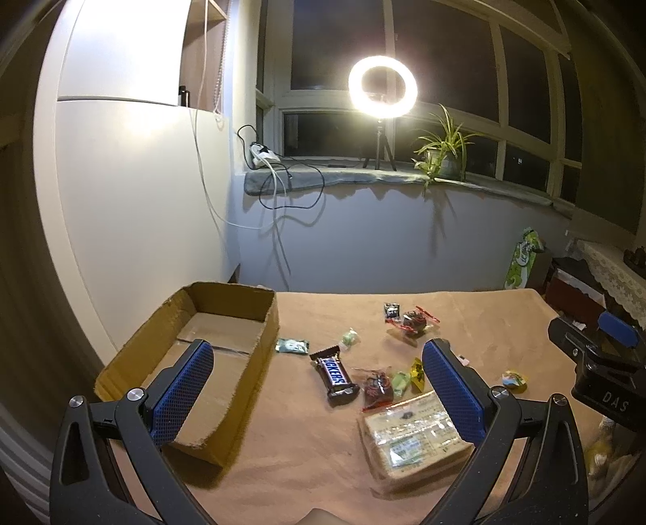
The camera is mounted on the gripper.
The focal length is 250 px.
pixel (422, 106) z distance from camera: 121.1 cm
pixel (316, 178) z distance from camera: 73.6 cm
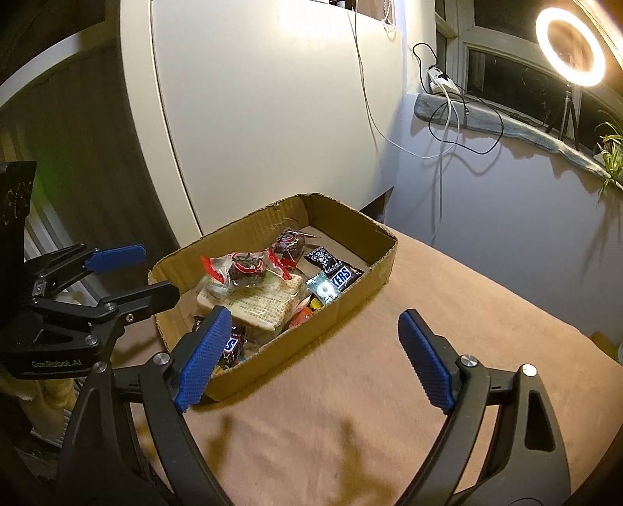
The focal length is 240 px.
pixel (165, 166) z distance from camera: 23.4 cm
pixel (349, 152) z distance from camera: 50.1 cm
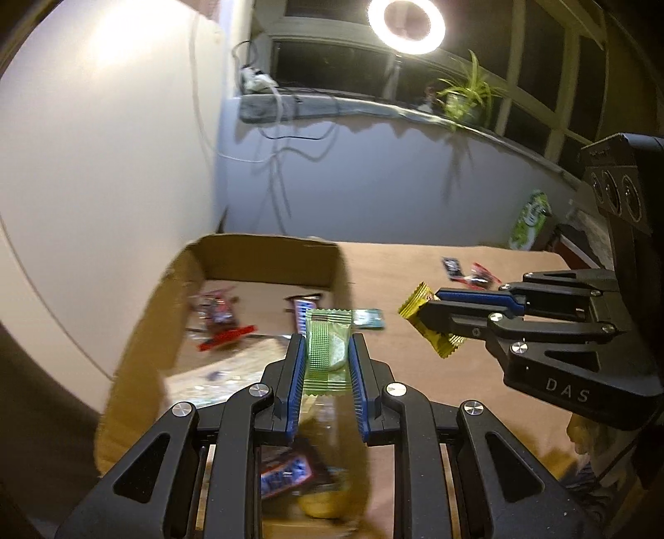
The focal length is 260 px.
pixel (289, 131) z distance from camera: 58.5 cm
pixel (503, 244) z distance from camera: 93.5 cm
